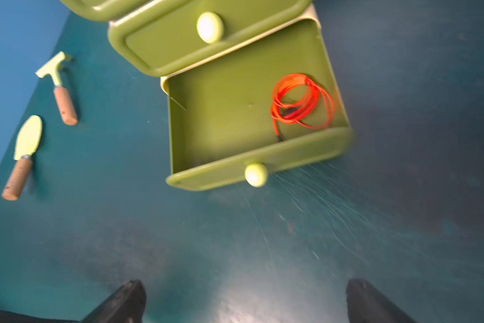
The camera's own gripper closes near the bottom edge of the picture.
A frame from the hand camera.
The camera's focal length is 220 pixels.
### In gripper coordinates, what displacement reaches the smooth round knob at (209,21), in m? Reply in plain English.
In the end effector's own frame, reaching the smooth round knob at (209,21) takes a move of 0.029 m left, 0.114 m up and 0.170 m forward.

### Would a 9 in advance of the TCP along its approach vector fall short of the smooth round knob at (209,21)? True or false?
False

